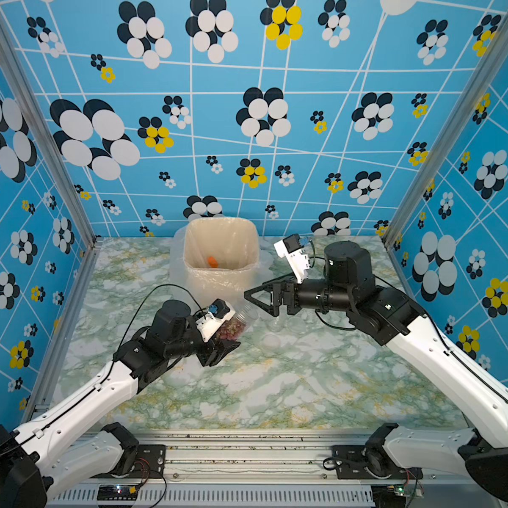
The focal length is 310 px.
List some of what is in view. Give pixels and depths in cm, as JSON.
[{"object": "clear jar lid", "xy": [270, 340], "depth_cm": 96.0}]
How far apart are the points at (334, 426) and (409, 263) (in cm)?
68.0
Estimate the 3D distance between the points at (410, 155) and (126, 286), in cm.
103.0
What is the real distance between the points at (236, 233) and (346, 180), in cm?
44.5
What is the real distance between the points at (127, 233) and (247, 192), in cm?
51.4
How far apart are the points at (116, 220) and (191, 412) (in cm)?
75.6
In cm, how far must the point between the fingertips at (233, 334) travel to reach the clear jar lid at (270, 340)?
24.9
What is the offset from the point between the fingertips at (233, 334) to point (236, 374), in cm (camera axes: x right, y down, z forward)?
1.6, 14.5, 14.2
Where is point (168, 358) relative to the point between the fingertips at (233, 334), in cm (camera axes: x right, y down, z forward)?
-12.9, 1.1, -15.8
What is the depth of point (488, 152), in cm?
80.2
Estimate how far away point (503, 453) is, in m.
0.396
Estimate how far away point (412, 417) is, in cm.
81.9
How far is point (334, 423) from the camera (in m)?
0.809
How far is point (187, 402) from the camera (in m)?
0.843
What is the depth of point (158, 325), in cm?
58.6
